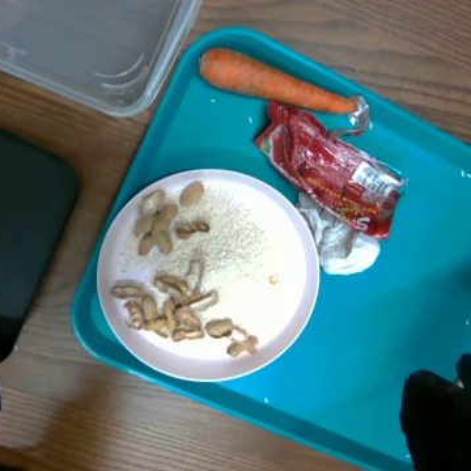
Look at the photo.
<question>vertical distance from gripper axis to the carrot at 233,71 (gripper frame)?</question>
<answer>Target offset 4 cm up.</answer>
<question>how far in front of the tool tip is the teal tray at 404,314, along the approach</question>
<answer>25 cm along the approach axis.</answer>
<question>Straight-line distance, gripper fingertips to the red wrapper at 332,170?</question>
<answer>The gap is 29 cm.</answer>
<question>The teal tray at 404,314 left of the gripper? (Y/N)</question>
<answer>N</answer>
<question>Forward distance along the gripper's pointing direction, fingertips to the carrot at 233,71?</question>
<answer>Around 27 cm forward.</answer>
